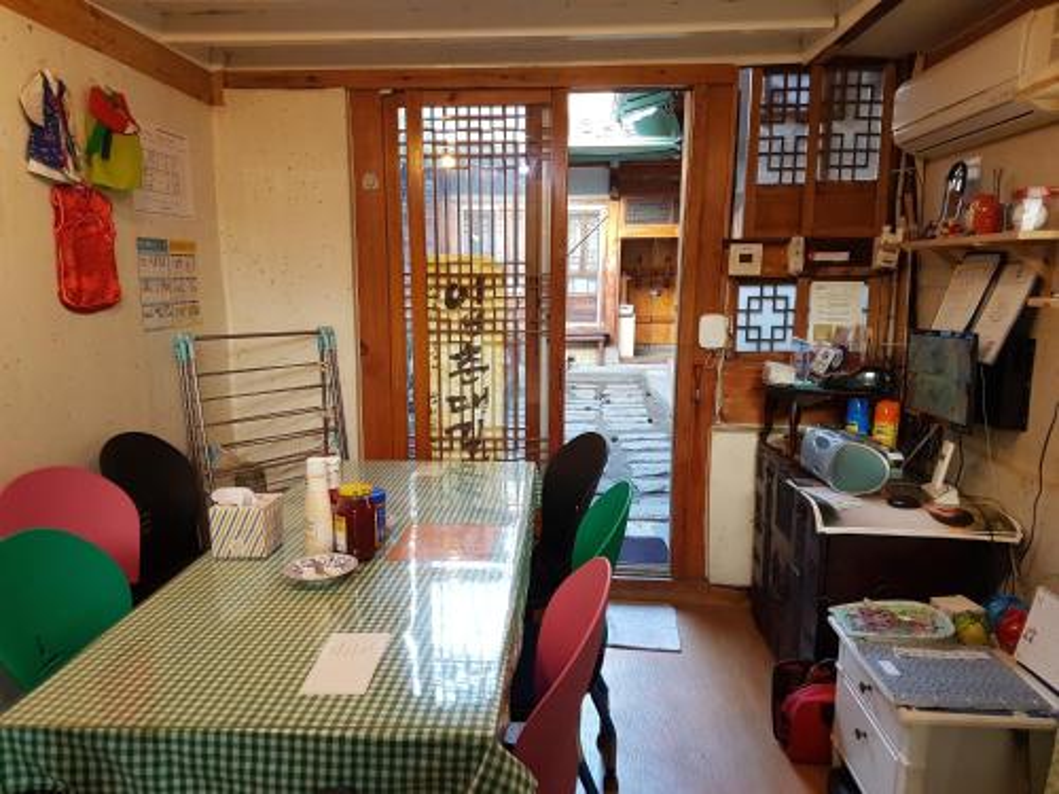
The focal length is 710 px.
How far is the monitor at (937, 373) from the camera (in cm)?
219.7
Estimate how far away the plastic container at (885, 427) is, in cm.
259.0
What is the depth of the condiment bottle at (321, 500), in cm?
166.9
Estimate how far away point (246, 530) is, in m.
1.704
